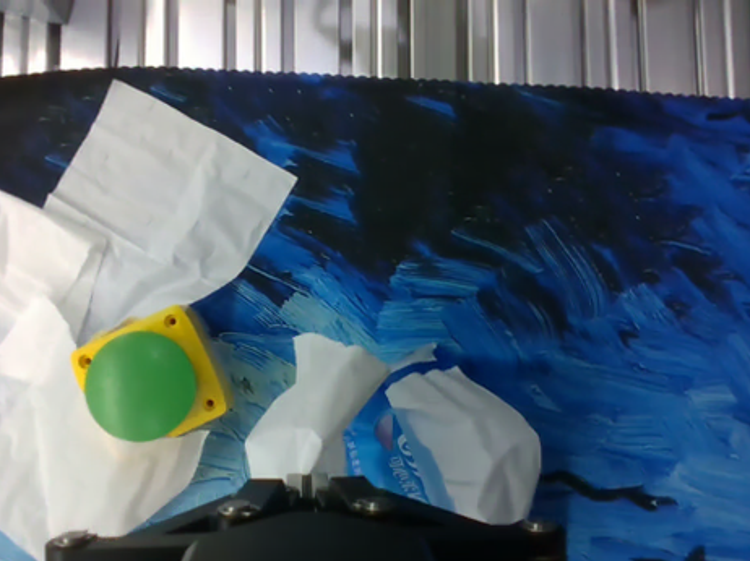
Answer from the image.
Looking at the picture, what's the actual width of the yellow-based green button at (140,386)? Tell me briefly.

About 58 mm, judging by the image.

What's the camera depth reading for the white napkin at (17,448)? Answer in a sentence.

The white napkin at (17,448) sits about 471 mm away.

